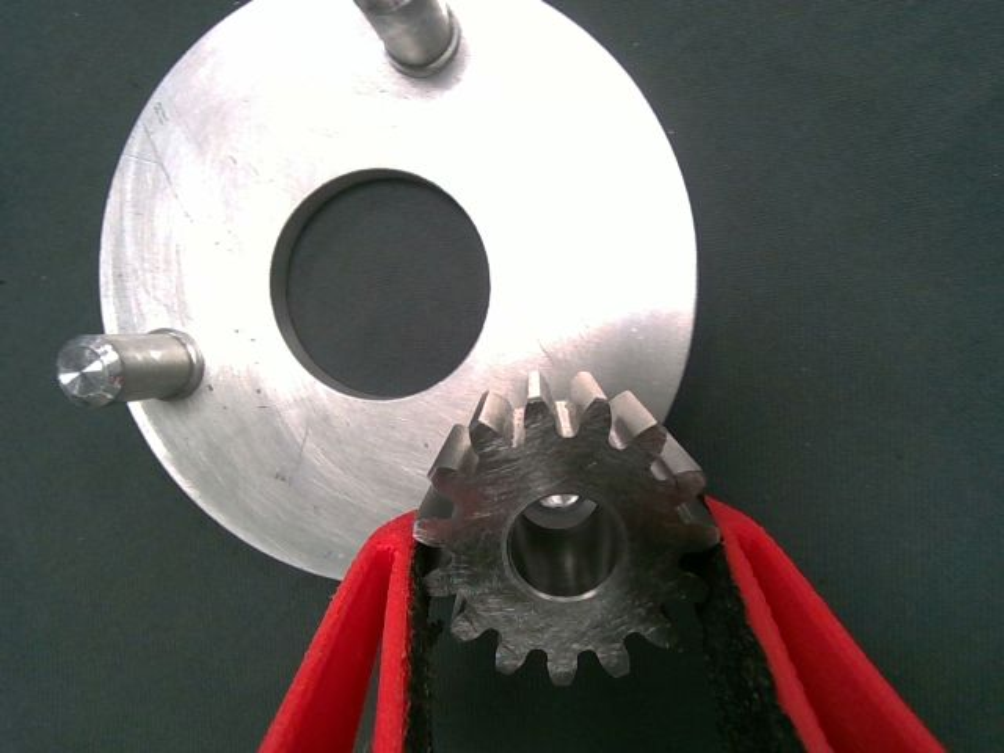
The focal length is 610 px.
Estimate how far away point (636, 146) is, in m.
0.124
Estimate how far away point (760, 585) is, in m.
0.076
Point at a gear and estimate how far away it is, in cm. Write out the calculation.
Location: (590, 479)
Endpoints: (454, 632), (670, 436)
Size in pixels = √((670 − 454)² + (632 − 436)²) = 292 px
Real size ≈ 4.0 cm
Depth = focal length × real size ÷ size in pixels = 610 × 4.0 ÷ 292 = 8.4 cm
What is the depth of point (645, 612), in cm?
8.2
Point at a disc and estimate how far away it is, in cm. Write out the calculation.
Location: (287, 109)
Endpoints: (195, 340), (649, 111)
Size in pixels = √((649 − 195)² + (340 − 111)²) = 508 px
Real size ≈ 11.1 cm
Depth = focal length × real size ÷ size in pixels = 610 × 11.1 ÷ 508 = 13.3 cm
